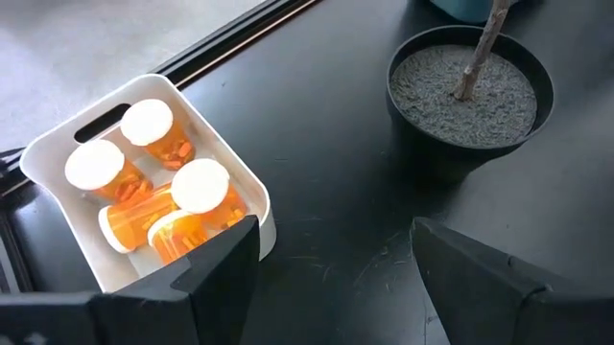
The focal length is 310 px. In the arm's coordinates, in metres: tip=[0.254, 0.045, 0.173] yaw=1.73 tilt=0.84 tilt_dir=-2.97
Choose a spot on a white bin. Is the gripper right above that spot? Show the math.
White bin: pixel (58, 158)
Spot straight below the gripper: (324, 296)
Error right in the picture ≈ -0.244 m
Error up in the picture ≈ 0.112 m
Picture right, in the arm's axes = (cos(yaw), sin(yaw)) = (cos(1.73), sin(1.73)) = (-0.159, 0.987)
Picture up, in the arm's axes = (-sin(yaw), cos(yaw)) = (-0.987, -0.159)
Move = error right * picture right + error up * picture up = -0.244 * (-0.159, 0.987) + 0.112 * (-0.987, -0.159) = (-0.072, -0.259) m
Goal = tip + move = (0.254, 0.045) + (-0.072, -0.259) = (0.182, -0.214) m
Length of the move = sqrt((-0.072)^2 + (-0.259)^2) = 0.269 m
Lined up (within 0.02 m)? 0.269 >= 0.02, so no
